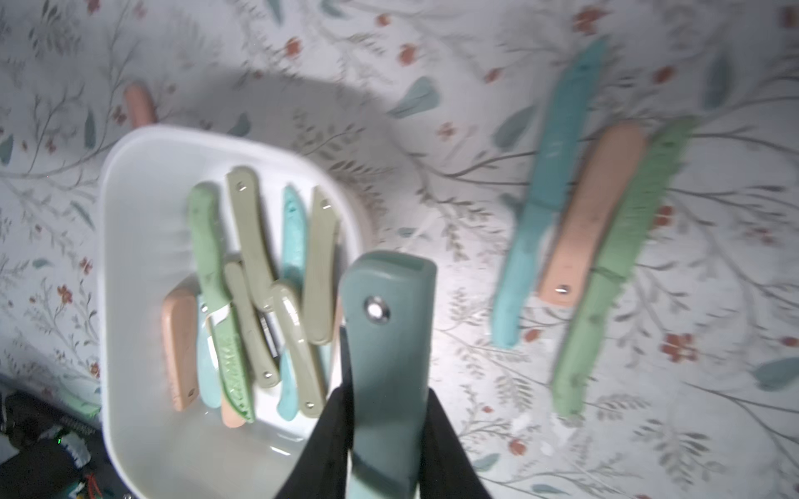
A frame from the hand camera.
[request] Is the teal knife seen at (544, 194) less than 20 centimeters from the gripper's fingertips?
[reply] yep
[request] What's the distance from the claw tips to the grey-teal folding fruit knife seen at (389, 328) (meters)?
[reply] 0.040
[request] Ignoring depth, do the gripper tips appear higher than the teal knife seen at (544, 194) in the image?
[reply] nope
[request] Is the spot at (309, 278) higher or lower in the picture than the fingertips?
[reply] higher
